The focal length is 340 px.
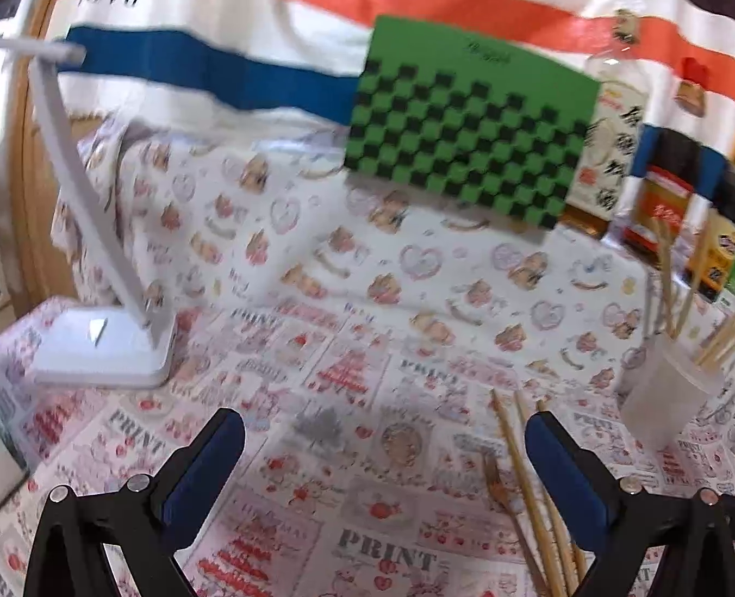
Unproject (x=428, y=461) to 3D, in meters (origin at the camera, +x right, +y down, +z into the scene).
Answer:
(0.039, 0.106, 0.196)

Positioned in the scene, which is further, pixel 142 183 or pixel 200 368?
pixel 142 183

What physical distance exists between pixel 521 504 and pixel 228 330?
0.28 metres

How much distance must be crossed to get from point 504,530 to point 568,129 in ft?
0.90

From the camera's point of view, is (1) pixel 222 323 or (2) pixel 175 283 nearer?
(1) pixel 222 323

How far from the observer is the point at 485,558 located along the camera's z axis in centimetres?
13.5

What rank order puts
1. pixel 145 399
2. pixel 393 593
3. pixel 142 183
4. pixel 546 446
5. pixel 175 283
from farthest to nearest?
pixel 175 283 > pixel 142 183 > pixel 145 399 > pixel 393 593 > pixel 546 446

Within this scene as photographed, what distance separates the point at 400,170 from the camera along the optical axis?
9.28 inches

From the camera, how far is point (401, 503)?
6.53 inches

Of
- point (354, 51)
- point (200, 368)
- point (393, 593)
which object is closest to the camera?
point (393, 593)

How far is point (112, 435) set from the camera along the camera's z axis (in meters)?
0.16

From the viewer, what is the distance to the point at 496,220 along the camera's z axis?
10.00 inches

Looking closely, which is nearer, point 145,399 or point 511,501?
point 511,501

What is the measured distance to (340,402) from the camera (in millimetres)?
229

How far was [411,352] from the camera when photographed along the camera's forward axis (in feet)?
0.98

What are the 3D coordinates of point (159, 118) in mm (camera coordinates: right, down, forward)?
(-214, -186, 256)

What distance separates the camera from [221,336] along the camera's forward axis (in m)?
0.28

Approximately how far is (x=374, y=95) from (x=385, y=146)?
0.132 ft

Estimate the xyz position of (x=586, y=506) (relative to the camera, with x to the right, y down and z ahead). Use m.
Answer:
(0.054, 0.051, 0.057)

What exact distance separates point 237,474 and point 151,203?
30.9 centimetres

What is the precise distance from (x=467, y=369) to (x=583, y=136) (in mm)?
224

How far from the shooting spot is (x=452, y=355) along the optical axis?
307mm

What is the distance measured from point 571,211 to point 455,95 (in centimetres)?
15.6
